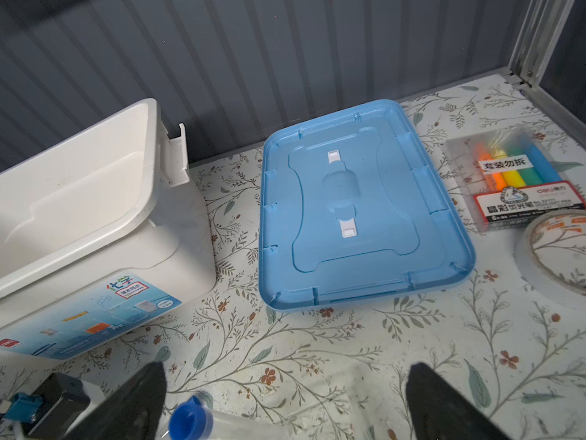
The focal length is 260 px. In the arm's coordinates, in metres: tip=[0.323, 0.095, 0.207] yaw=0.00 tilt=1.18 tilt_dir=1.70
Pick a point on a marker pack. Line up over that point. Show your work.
Marker pack: at (512, 174)
Going straight down, the gripper lands at: (346, 426)
Offset right in the image ≈ 0.231 m
Offset up in the image ≈ 0.219 m
Image right, in the arm's axes = (cos(yaw), sin(yaw)) = (cos(0.00), sin(0.00)) = (1.000, 0.000)
Image up, in the arm's axes = (-sin(yaw), cos(yaw)) = (0.000, 1.000)
Move = offset right * image right + offset up * image up = 0.231 * (1.000, 0.000) + 0.219 * (0.000, 1.000) = (0.231, 0.219) m
New position = tip + move = (0.323, 0.095) + (0.231, 0.219) = (0.554, 0.314) m
Length of the move = sqrt(0.231^2 + 0.219^2) = 0.318 m
Lined up to begin with (within 0.02 m)? 0.318 >= 0.02, so no
